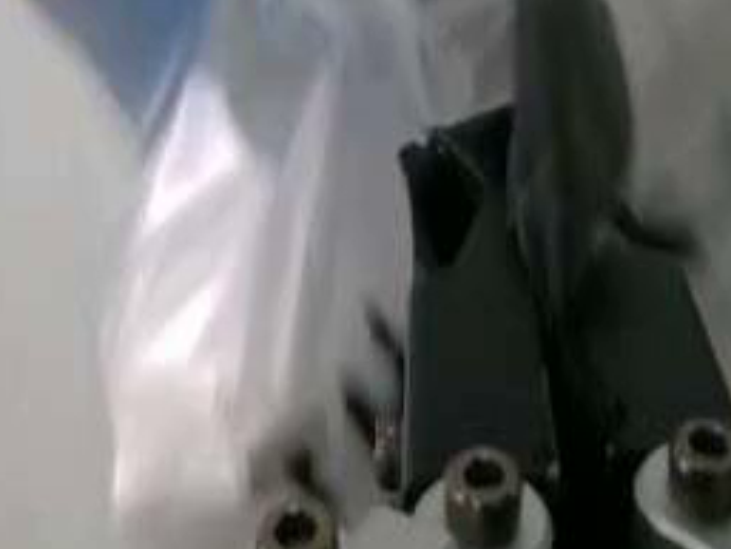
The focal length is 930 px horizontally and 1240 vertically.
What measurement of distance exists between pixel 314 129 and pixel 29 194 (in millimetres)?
159

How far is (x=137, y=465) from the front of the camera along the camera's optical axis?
272mm

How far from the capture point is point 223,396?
0.834 ft

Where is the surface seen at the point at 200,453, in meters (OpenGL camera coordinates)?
(-0.045, -0.037, -0.259)

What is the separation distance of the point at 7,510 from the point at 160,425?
0.16 meters

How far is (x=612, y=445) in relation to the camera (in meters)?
0.10

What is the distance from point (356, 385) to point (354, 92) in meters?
0.06

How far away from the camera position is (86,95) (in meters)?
0.32

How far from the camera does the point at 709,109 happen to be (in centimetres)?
19.2

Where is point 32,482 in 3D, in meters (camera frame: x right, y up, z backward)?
(-0.132, -0.062, -0.378)

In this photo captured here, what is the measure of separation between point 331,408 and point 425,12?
8.1cm

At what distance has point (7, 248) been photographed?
35.7 cm

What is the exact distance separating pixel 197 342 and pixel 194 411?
1.4cm

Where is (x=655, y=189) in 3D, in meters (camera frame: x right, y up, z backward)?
(0.064, 0.014, -0.200)

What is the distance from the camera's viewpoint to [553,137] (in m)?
0.12

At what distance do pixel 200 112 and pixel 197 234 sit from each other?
0.083 ft

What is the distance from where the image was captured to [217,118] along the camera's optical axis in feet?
0.82

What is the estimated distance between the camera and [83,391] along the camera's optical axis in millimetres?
354
